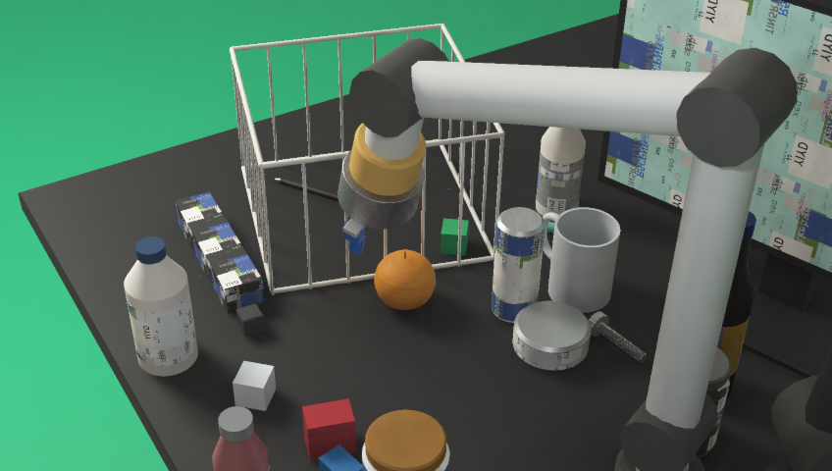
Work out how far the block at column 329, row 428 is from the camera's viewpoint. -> 118 centimetres
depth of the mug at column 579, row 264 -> 135 centimetres
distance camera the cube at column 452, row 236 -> 145 centimetres
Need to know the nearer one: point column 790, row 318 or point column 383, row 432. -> Point column 383, row 432
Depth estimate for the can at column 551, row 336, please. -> 131 centimetres
